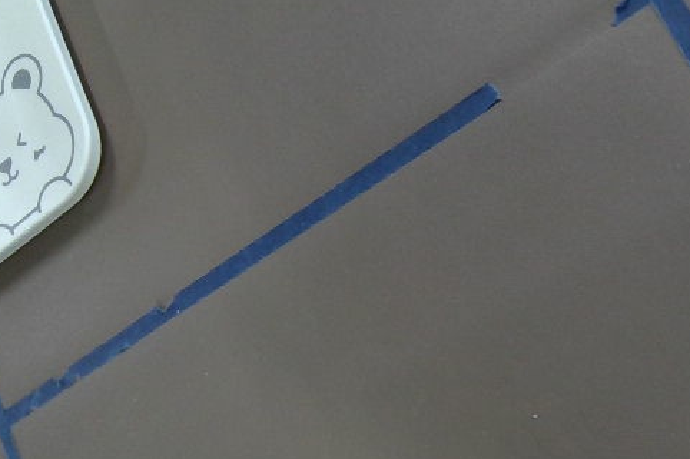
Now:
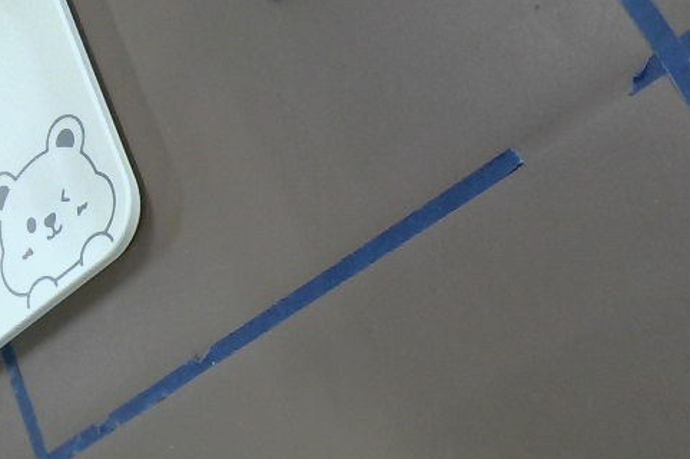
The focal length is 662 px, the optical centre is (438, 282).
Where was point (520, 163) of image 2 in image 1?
[498, 99]
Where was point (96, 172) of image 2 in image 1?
[54, 114]
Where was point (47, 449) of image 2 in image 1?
[4, 405]
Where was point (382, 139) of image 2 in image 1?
[355, 75]
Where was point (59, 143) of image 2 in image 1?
[15, 85]
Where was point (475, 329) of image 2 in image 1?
[450, 271]
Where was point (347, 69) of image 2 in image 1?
[318, 2]
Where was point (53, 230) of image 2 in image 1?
[9, 176]
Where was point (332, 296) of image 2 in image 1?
[302, 240]
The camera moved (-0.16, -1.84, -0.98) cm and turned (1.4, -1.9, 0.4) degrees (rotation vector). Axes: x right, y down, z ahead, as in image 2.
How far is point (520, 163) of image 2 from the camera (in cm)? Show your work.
Match in image 1: (498, 99)
Lens distortion: small
Without the rotation = (498, 99) rotated by (-1.4, 1.9, -0.4) degrees = (519, 115)
Disparity in y = 115 − 163 = -48 px
Pixels from centre = 115 − 282 = -167 px
Depth = (focal length × move down − pixels from centre × move ahead) / disparity = (662 × (-1.84) − (-167) × (-0.98)) / (-48) = (-1218.08 − 163.66) / (-48) = -1381.74 / (-48) = 28.8 cm
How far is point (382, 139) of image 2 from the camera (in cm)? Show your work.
Match in image 1: (355, 75)
Lens distortion: small
Without the rotation = (355, 75) rotated by (-1.4, 1.9, -0.4) degrees = (376, 94)
Disparity in y = 94 − 139 = -45 px
Pixels from centre = 94 − 282 = -188 px
Depth = (focal length × move down − pixels from centre × move ahead) / disparity = (662 × (-1.84) − (-188) × (-0.98)) / (-45) = (-1218.08 − 184.24) / (-45) = -1402.32 / (-45) = 31.2 cm
